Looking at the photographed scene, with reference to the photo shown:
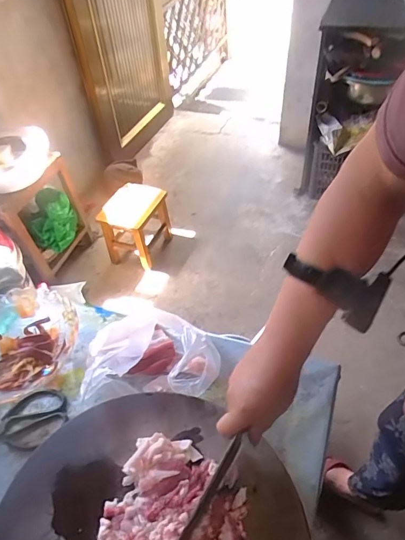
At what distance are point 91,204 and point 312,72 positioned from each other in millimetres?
1379

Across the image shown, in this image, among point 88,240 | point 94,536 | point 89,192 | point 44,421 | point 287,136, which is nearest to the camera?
point 94,536

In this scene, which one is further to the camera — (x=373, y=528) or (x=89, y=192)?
(x=89, y=192)

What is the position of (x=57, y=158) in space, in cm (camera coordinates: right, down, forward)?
(-58.3, -44.7, 163.1)

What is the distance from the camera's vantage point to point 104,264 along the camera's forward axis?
1.919m

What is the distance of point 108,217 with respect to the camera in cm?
181.5

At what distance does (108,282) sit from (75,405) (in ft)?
4.066

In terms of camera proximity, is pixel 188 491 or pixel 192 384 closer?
pixel 188 491

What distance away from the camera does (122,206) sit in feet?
6.092

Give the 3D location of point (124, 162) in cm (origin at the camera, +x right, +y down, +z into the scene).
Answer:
(-49.0, -66.4, 253.4)

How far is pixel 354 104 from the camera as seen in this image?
1930 mm

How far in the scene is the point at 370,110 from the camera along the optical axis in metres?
1.937

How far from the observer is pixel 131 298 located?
5.575 ft

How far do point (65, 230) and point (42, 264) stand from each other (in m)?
0.176

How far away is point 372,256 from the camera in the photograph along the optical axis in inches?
16.75

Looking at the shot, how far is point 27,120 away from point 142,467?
186.0 cm

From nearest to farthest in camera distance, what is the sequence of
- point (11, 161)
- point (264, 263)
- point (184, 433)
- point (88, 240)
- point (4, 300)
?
point (184, 433)
point (4, 300)
point (11, 161)
point (264, 263)
point (88, 240)

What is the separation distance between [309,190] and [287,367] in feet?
6.311

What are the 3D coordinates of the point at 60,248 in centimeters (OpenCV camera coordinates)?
(-60.4, -8.8, 170.2)

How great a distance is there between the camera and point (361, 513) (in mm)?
1060

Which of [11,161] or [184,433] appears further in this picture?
[11,161]

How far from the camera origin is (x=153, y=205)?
5.998 ft

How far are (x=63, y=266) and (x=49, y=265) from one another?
78 millimetres
